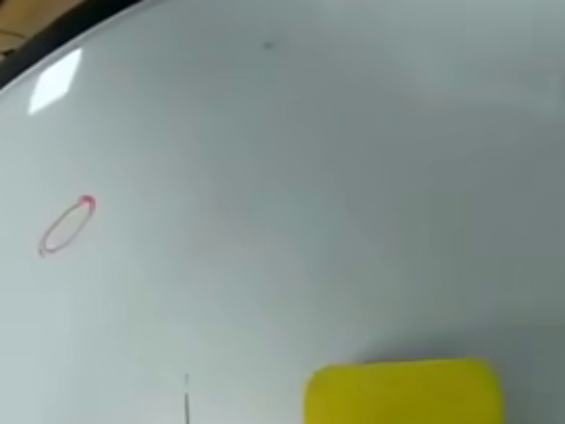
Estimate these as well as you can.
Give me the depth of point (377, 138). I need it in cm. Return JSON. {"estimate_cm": 15.5}
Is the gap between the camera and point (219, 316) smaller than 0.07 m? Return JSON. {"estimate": false}
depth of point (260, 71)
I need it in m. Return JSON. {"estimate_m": 0.189}
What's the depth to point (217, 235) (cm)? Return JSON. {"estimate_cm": 16.2}
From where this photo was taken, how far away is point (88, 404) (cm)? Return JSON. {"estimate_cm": 15.6}
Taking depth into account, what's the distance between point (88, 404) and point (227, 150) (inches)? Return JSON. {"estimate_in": 4.6}
